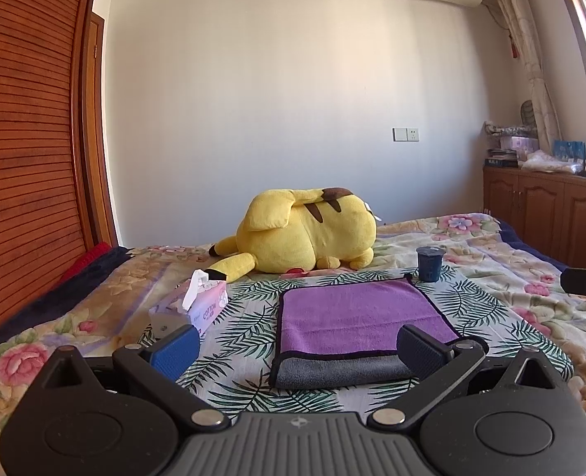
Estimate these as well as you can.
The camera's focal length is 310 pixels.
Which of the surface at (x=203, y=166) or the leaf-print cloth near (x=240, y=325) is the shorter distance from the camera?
the leaf-print cloth near (x=240, y=325)

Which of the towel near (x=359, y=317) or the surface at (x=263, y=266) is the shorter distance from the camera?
the towel near (x=359, y=317)

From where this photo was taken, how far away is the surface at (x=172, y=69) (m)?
1.633 m

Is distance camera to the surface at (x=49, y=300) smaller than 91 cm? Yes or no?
yes

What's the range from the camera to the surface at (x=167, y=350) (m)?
0.104 m

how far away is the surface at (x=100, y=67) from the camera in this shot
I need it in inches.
60.6 in

